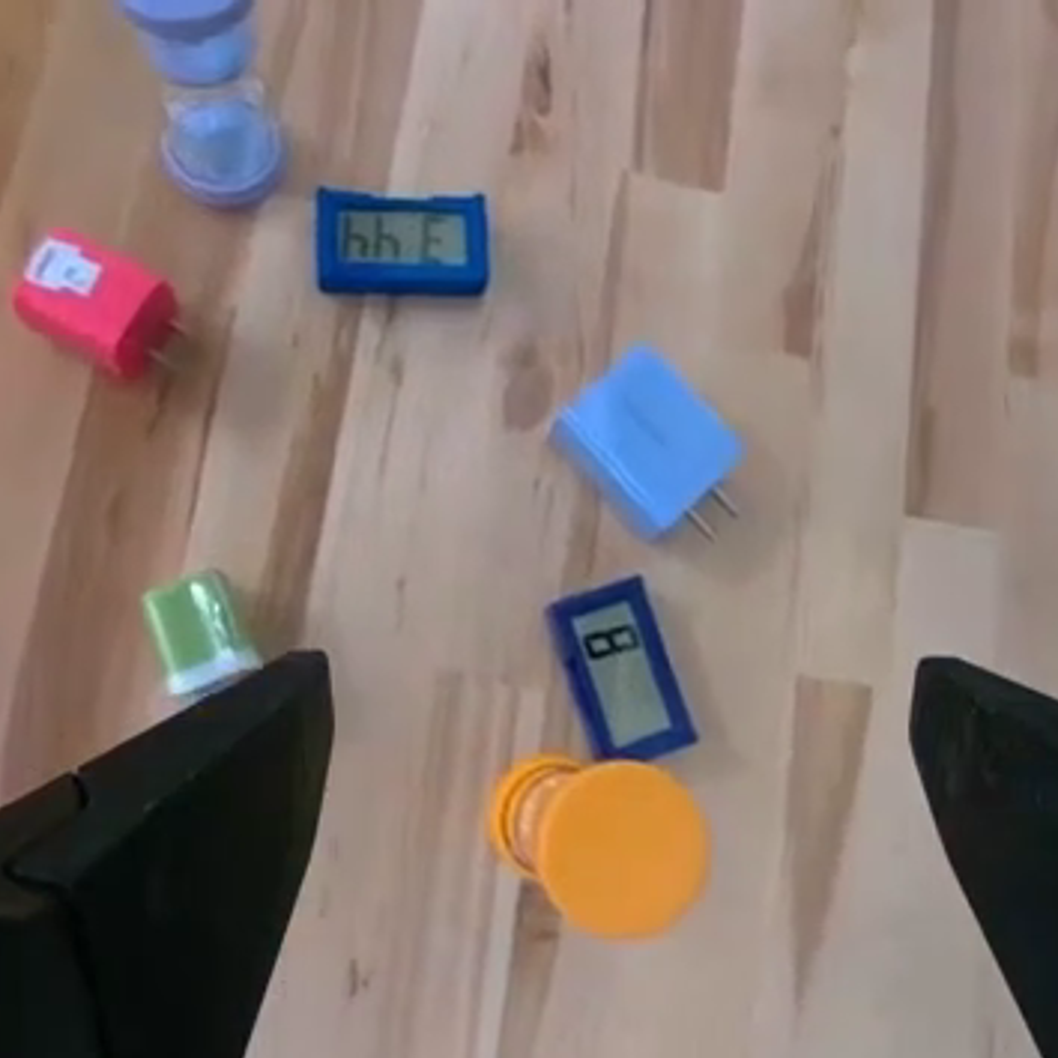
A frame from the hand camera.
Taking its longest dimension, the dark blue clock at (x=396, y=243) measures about 6 cm.
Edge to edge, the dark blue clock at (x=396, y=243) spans 4 cm.
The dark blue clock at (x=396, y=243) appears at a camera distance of 35 cm.
